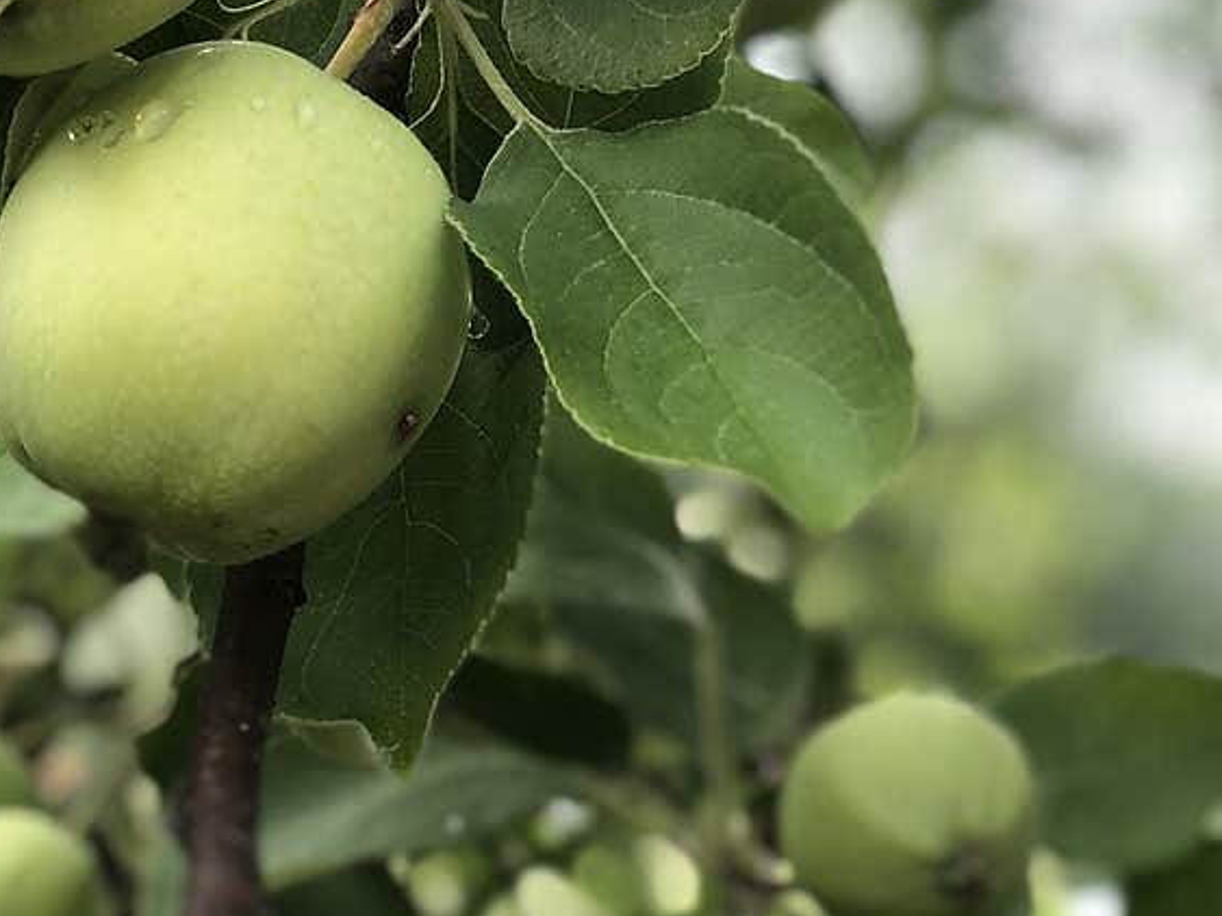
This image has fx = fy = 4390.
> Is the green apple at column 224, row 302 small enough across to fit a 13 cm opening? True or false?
true
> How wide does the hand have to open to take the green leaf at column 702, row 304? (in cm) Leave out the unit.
4.2
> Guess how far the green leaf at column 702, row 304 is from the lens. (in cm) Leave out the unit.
54.0
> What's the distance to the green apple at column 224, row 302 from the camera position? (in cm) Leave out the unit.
50.6
